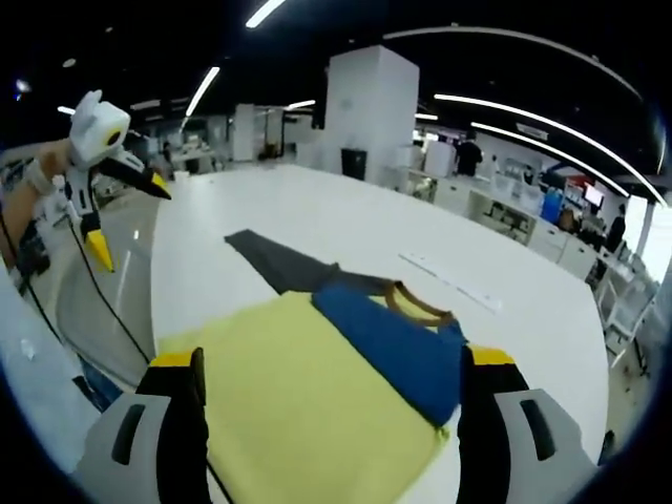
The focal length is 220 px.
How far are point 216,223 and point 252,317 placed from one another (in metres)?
0.473

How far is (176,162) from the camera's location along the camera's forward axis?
163.74 inches

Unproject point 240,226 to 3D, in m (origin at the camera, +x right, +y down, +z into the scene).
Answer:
(-0.289, -0.085, 0.663)

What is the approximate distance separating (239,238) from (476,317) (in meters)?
0.614

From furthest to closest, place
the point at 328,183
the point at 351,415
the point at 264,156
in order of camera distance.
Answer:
the point at 264,156
the point at 328,183
the point at 351,415

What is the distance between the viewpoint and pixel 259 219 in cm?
71.4

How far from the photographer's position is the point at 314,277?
45.4 cm

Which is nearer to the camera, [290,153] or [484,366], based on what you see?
[484,366]

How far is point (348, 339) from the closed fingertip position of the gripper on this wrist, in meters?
0.207

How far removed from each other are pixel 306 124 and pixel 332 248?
6.365 m

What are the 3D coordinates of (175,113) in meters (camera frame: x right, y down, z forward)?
(-4.376, -3.909, 4.162)

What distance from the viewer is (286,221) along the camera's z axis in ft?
2.351

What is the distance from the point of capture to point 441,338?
318 mm

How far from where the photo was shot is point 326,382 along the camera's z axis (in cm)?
25.2

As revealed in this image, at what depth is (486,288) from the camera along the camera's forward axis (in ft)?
1.482

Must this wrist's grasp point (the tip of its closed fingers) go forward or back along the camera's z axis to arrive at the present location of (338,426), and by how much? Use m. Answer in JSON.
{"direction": "forward", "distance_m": 0.071}

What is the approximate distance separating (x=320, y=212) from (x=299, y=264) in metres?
0.360

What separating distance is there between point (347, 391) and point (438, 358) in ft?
0.487

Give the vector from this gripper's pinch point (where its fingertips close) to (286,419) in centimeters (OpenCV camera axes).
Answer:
(-6.4, 13.7, 7.4)

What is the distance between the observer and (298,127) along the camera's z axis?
5.707m

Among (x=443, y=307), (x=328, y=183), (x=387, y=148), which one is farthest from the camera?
(x=387, y=148)

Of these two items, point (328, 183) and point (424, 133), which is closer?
point (328, 183)

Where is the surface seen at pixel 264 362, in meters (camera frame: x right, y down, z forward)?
(-0.093, 0.150, 0.269)

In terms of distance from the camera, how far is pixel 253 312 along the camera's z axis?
0.353 m

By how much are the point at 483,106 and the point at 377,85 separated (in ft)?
12.368

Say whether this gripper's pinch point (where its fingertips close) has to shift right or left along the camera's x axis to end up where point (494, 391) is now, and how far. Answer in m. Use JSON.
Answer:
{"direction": "right", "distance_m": 0.052}

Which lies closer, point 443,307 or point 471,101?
point 443,307
